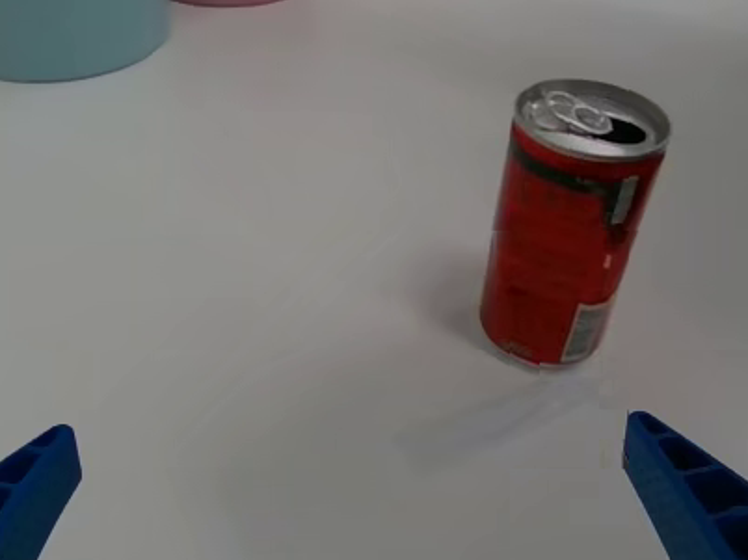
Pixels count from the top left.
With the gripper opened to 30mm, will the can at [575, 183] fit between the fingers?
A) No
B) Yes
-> A) No
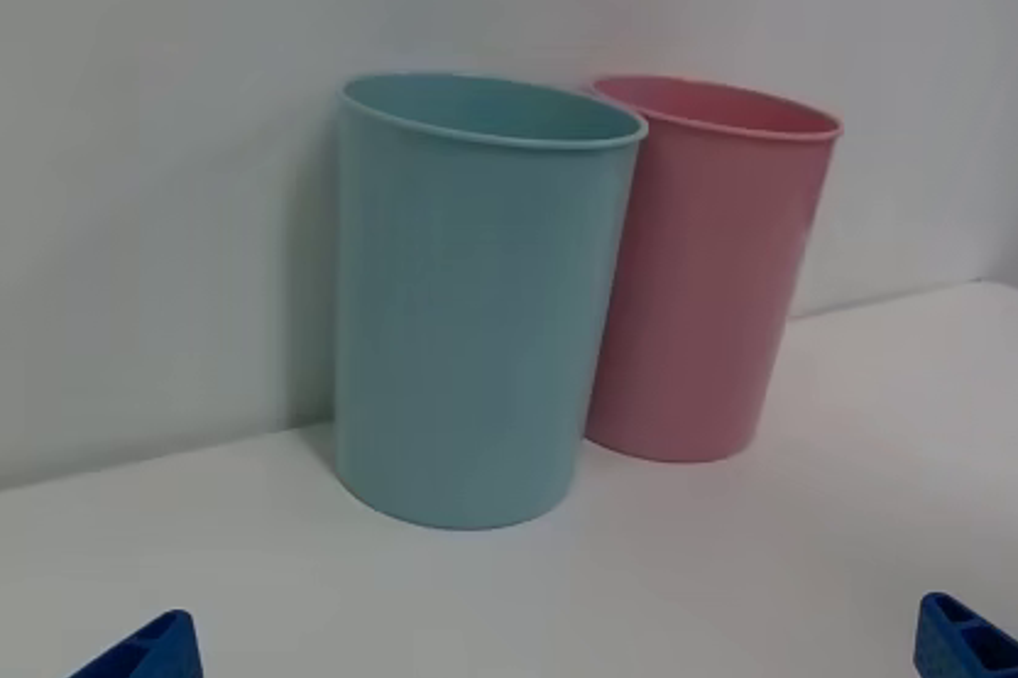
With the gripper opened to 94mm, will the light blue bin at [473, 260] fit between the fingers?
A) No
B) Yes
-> A) No
